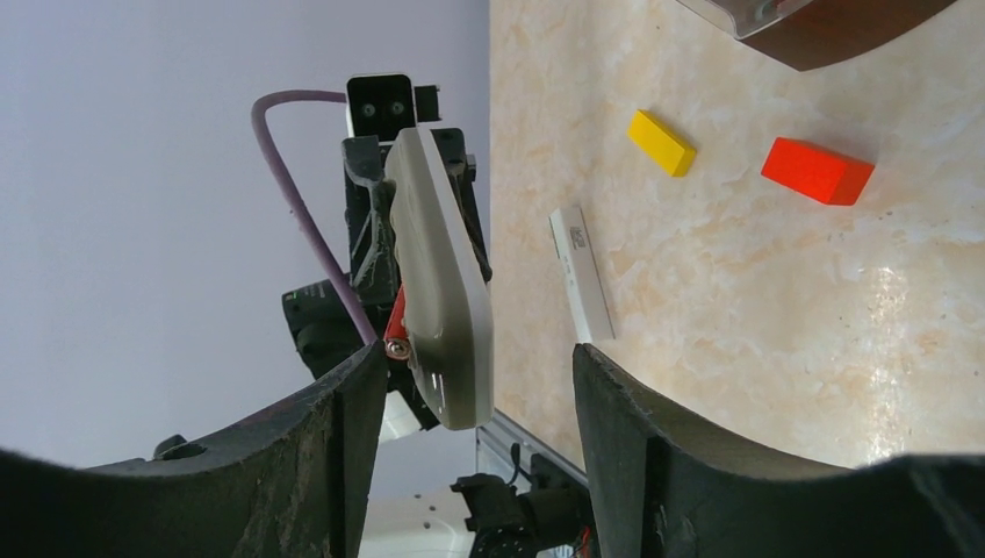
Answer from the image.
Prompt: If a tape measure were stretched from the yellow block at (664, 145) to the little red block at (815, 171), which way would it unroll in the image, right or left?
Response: right

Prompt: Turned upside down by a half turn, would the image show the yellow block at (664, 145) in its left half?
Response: yes

